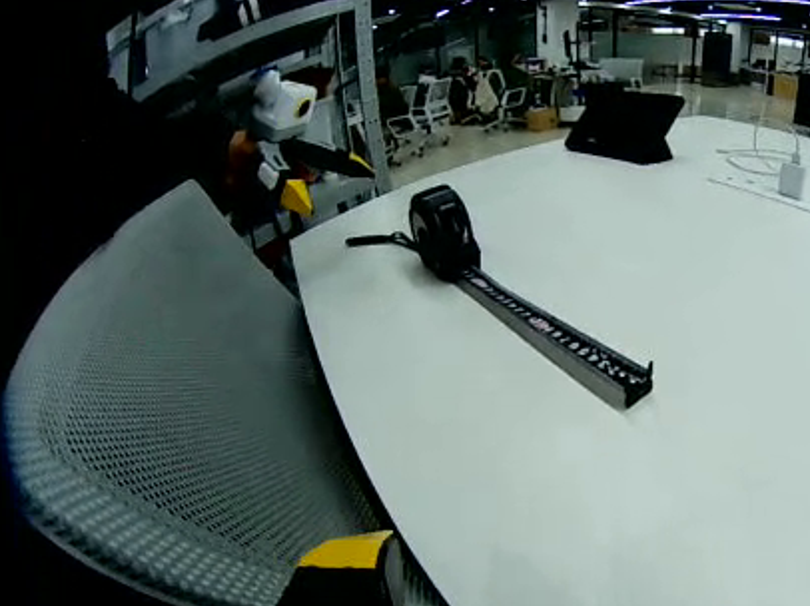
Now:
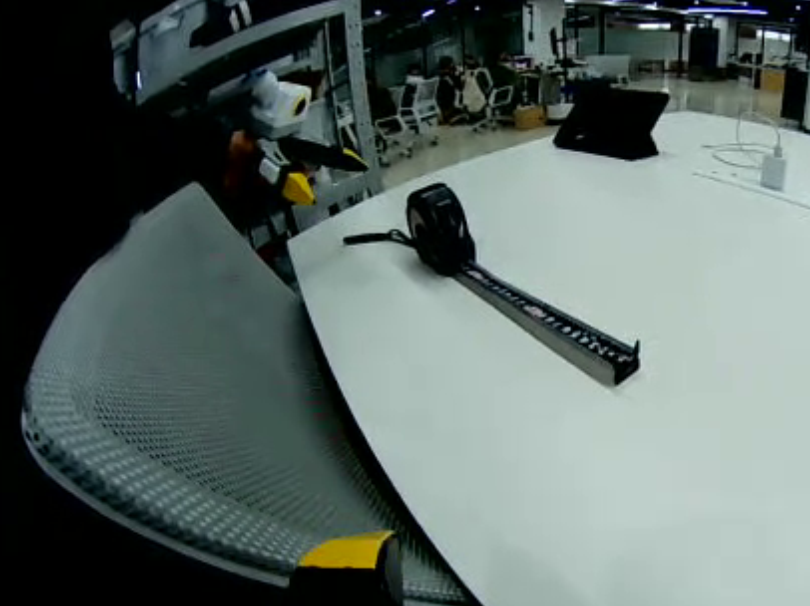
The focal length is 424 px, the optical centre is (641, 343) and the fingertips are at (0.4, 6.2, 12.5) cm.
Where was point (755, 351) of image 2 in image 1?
[772, 371]
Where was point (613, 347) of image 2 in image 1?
[624, 367]
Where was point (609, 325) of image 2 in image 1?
[619, 344]
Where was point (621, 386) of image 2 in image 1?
[632, 409]
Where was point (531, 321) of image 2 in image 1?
[537, 335]
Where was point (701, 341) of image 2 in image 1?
[716, 360]
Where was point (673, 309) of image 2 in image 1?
[686, 324]
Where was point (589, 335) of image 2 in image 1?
[598, 353]
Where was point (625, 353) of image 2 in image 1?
[637, 374]
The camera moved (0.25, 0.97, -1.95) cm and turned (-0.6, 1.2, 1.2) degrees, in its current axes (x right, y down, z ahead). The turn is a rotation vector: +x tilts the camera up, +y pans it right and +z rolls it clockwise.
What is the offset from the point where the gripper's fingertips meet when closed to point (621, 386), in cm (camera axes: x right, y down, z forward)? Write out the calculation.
In image 1: (632, 409)
Lens distortion: small
With the camera's turn undone = (632, 409) rotated by (0.6, -1.2, -1.2) degrees = (624, 405)
Shift in y = 405 − 386 = 19 px
Pixels from centre = 405 − 343 = 62 px
Depth = (focal length × move down − pixels from centre × move ahead) ÷ shift = (424 × 0.97 − 62 × (-1.95)) ÷ 19 = (411.28 − (-120.9)) ÷ 19 = 532.18 ÷ 19 = 28.0 cm
Right of the camera = (x − centre x) × depth ÷ focal length = (621 − 641) × 28.0 ÷ 424 = -1.3 cm
Down from the camera = (y − centre y) × depth ÷ focal length = (386 − 343) × 28.0 ÷ 424 = 2.8 cm
From the fingertips = (right, down, depth) − fingertips = (-1.3, 2.8, 28.0) − (0.4, 6.2, 12.5) = (-1.7, -3.4, 15.5) cm
Is that point where the fingertips would close? no
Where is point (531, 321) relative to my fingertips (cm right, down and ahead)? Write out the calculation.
In image 1: (537, 335)
Lens distortion: small
With the camera's turn undone = (537, 335) rotated by (0.6, -1.2, -1.2) degrees = (527, 333)
Shift in y = 333 − 321 = 12 px
Pixels from centre = 333 − 343 = -10 px
Depth = (focal length × move down − pixels from centre × move ahead) ÷ shift = (424 × 0.97 − (-10) × (-1.95)) ÷ 12 = (411.28 − 19.5) ÷ 12 = 391.78 ÷ 12 = 32.6 cm
Right of the camera ≈ -8.7 cm
Down from the camera ≈ -1.7 cm
From the fingertips = (right, down, depth) − fingertips = (-8.7, -1.7, 32.6) − (0.4, 6.2, 12.5) = (-9.1, -7.9, 20.1) cm
Is that point where the fingertips would close? no
